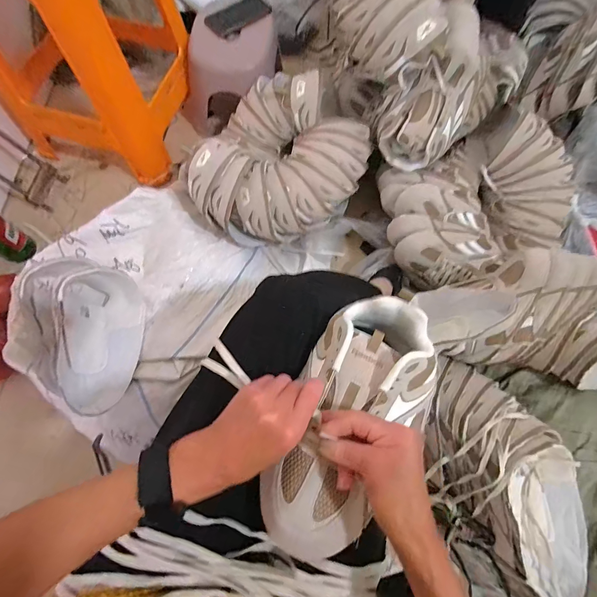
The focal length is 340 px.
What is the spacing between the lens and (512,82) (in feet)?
2.485

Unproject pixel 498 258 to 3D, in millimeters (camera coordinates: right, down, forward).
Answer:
(401, -80, 678)

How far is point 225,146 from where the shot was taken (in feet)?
2.152

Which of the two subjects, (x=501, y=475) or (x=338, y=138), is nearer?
(x=501, y=475)

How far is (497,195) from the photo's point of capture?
0.748 metres

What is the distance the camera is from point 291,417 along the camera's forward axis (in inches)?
10.82

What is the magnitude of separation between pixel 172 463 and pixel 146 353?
1.277 feet

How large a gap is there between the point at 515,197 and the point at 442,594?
0.737m

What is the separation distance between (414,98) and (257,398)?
65.6cm

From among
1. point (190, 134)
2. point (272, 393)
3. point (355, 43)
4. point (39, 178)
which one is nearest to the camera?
point (272, 393)

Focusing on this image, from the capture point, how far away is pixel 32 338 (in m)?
0.549

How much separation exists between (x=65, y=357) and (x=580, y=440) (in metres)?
0.864

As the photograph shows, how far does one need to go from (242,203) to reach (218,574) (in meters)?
0.569

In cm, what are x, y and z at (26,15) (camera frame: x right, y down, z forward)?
(-63.1, -65.6, 78.3)

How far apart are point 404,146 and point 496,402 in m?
0.501

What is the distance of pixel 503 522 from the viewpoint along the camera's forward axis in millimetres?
517

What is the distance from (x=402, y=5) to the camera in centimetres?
56.5

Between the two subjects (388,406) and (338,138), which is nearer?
(388,406)

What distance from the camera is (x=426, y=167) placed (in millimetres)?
734

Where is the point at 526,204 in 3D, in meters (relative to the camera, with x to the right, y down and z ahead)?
(0.477, -0.196, 0.709)

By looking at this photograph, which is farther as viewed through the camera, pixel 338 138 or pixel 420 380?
pixel 338 138

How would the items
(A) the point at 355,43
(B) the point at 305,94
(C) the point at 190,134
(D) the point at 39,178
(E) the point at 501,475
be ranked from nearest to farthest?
1. (E) the point at 501,475
2. (A) the point at 355,43
3. (B) the point at 305,94
4. (D) the point at 39,178
5. (C) the point at 190,134

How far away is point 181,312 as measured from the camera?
665mm
